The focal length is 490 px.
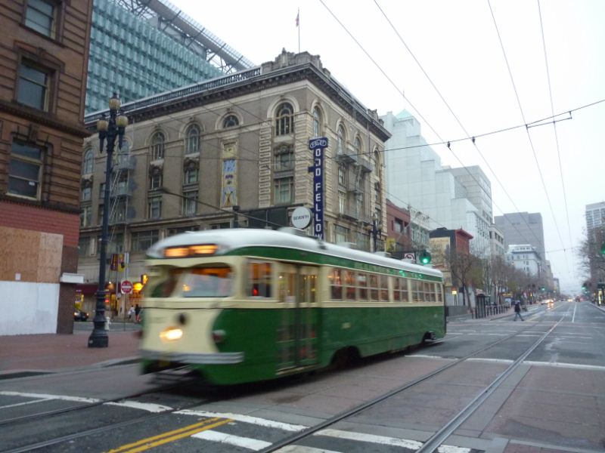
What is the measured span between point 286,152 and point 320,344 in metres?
29.6

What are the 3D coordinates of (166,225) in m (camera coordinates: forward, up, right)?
(43.44, 0.10, -12.11)

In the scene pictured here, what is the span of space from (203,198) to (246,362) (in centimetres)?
3469

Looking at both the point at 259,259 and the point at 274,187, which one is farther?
the point at 274,187

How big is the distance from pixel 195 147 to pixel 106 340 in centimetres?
2784

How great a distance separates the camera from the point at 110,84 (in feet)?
256

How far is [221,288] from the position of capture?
8.53 metres

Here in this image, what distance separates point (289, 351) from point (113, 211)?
41.6 m

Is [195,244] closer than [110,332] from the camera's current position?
Yes

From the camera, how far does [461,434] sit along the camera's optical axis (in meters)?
6.54

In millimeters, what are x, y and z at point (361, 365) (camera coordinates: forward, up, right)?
(13328, -3799, 1604)

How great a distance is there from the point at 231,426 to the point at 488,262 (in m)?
66.6

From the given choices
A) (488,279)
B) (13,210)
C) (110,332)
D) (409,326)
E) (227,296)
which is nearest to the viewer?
(227,296)

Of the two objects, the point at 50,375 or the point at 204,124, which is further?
the point at 204,124

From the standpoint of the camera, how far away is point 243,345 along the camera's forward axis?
8.42 metres

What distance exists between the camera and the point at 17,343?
1795cm

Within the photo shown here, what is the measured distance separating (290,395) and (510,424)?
374 cm

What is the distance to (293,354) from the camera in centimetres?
959

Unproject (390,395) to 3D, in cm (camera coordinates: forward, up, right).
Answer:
(898, -313, 163)

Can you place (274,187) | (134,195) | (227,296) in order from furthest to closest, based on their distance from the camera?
(134,195), (274,187), (227,296)

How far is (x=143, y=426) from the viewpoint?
6.62m

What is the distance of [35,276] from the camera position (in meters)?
21.9

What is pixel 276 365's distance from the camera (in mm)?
9078
